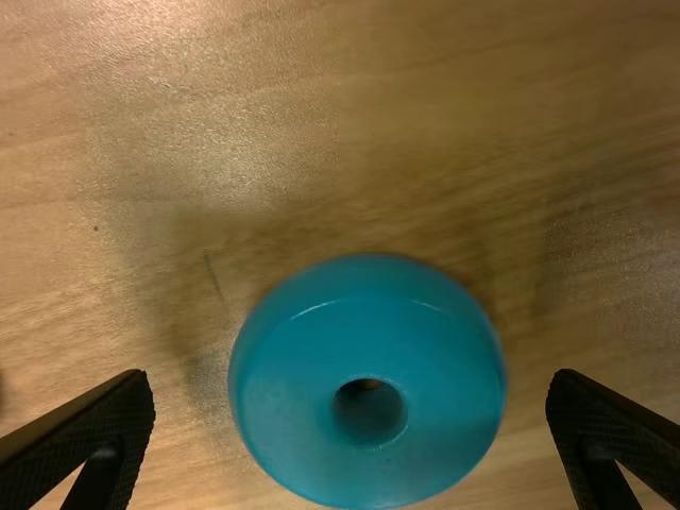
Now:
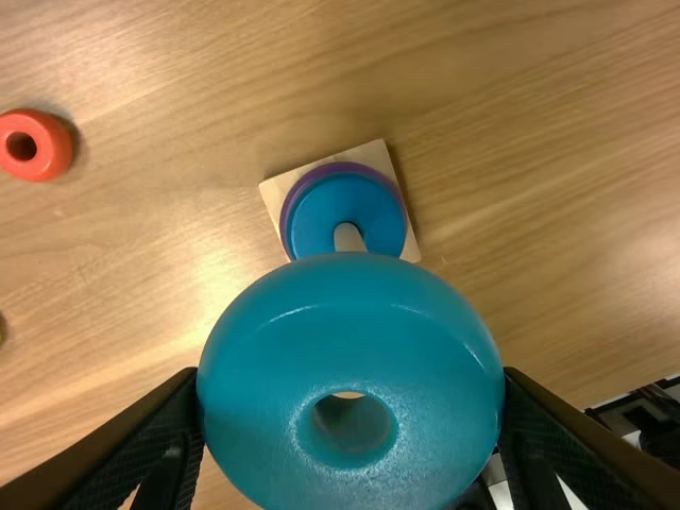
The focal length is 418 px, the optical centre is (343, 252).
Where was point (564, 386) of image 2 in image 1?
out of view
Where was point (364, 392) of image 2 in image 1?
moved
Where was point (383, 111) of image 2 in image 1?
out of view
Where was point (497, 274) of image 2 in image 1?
out of view
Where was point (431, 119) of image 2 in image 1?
out of view
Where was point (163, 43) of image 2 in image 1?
out of view
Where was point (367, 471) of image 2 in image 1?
moved
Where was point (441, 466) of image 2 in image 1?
moved
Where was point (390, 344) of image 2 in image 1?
moved
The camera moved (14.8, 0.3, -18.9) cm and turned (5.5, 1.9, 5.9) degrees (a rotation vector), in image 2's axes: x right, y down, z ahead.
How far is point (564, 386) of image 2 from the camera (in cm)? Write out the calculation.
Match in image 1: out of view, so can't triangulate
Estimated depth ~ 33.0 cm
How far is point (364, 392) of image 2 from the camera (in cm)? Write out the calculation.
Match in image 1: it moved, so can't triangulate
Estimated depth ~ 7.7 cm
